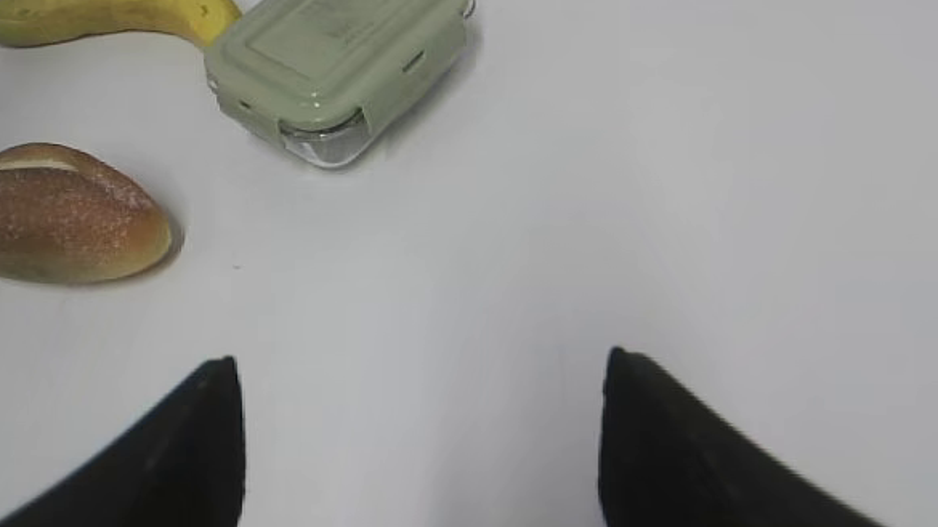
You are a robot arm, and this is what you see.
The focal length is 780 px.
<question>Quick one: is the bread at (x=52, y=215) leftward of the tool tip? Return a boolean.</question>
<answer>True</answer>
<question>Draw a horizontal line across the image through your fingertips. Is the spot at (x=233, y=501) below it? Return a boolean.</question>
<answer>True.</answer>
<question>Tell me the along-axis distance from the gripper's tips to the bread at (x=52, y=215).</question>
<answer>24.5 centimeters.</answer>
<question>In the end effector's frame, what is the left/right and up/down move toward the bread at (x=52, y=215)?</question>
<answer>Left: 16.6 centimeters, down: 6.5 centimeters.</answer>
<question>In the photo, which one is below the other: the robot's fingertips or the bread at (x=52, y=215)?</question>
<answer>The robot's fingertips.</answer>
